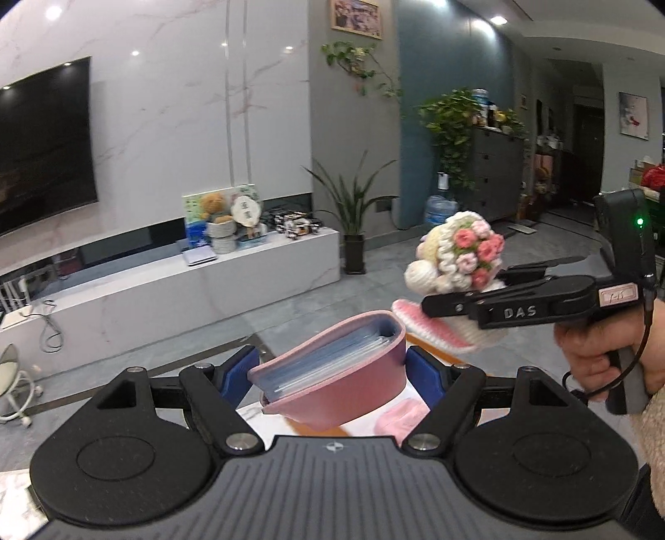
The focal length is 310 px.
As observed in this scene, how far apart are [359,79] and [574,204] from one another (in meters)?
4.478

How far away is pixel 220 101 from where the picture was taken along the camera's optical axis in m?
1.323

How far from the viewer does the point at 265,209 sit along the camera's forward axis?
5.686 ft

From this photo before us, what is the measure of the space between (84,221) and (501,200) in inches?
126.43

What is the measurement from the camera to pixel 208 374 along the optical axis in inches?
4.09

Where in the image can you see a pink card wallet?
[333,374]

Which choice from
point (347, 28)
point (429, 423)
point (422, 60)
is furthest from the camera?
point (422, 60)

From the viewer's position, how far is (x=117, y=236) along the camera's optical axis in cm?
127.6

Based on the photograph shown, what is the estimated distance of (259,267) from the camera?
1506mm

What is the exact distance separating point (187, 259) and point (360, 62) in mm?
1617

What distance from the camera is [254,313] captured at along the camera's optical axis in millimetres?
1535

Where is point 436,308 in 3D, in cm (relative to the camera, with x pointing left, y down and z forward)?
(-7.5, 2.3, 21.8)

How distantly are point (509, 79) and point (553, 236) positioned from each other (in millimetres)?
1961

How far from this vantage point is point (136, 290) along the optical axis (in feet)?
3.834

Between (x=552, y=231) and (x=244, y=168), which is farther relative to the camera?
(x=552, y=231)

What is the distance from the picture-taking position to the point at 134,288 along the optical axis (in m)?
1.162

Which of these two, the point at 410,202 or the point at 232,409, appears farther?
the point at 410,202

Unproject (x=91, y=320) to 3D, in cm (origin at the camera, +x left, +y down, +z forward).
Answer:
(108.1, 19.4, 106.2)
